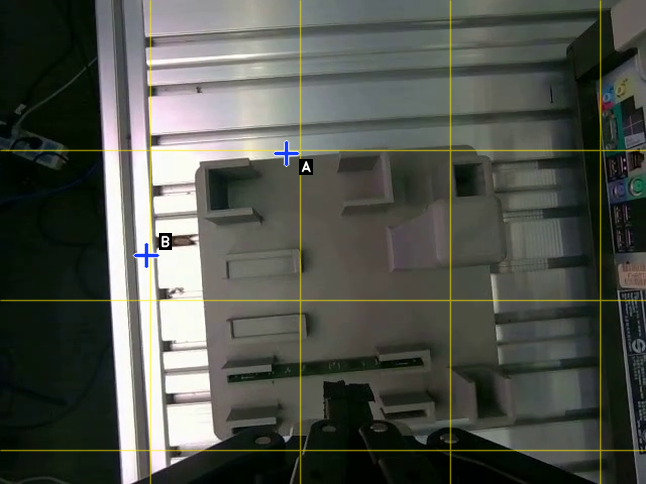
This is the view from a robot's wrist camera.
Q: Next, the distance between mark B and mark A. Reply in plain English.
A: The distance from mark B to mark A is 13.3 cm.
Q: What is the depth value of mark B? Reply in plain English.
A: In this image, the depth of mark B is roughly 30.6 cm.
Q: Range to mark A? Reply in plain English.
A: Looking through the camera, mark A is about 31.0 cm away.
